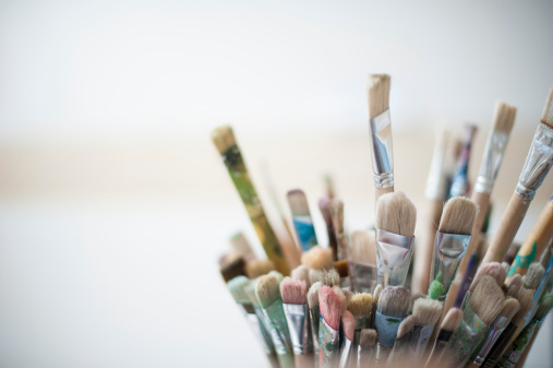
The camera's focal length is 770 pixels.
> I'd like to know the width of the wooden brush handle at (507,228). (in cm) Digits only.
1.5
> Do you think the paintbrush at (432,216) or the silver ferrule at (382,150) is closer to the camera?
silver ferrule
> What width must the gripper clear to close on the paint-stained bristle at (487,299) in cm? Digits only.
2.6
